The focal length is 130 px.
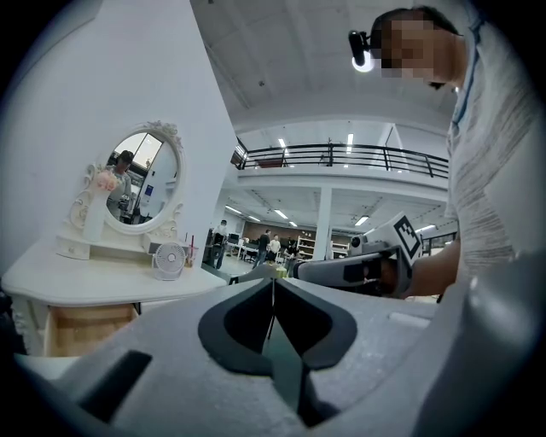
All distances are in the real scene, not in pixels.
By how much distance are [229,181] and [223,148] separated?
2.593 m

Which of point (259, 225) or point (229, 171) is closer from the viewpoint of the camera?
point (229, 171)

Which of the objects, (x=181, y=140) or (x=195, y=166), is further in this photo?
(x=195, y=166)

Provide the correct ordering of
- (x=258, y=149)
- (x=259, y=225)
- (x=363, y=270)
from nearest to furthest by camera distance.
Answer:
(x=363, y=270) < (x=258, y=149) < (x=259, y=225)

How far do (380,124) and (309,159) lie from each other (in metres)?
3.201

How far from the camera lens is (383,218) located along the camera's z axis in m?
3.837

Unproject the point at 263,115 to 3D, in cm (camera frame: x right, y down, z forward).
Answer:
(-38.4, -363.8, 394.7)

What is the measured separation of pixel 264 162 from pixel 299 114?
6.523 feet

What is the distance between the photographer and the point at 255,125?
4091 millimetres

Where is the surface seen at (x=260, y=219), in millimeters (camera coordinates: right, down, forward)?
(-520, 131, 5031)

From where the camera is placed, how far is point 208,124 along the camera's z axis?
876mm

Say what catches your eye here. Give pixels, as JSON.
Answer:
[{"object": "open drawer", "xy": [85, 329]}]

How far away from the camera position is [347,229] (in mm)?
4615

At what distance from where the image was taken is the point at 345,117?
2.956 metres

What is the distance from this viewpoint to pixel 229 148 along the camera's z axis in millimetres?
1185

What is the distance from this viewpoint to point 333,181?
2638 mm

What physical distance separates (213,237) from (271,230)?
2305mm

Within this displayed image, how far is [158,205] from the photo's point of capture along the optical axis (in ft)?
2.207
